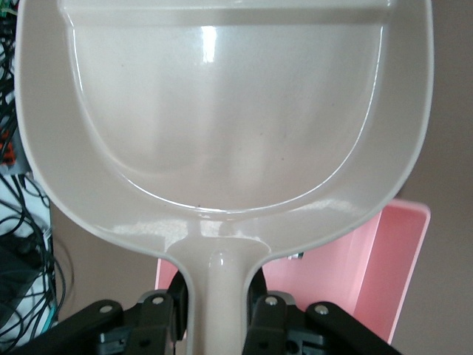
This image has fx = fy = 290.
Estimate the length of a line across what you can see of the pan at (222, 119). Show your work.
Real span ≈ 18.6 cm
Edge pixels: (37, 177), (406, 177)
Span in pixels = 406 - 37 = 369 px
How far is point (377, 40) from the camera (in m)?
0.184
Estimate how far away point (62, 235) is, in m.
0.496
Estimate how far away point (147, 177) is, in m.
0.191
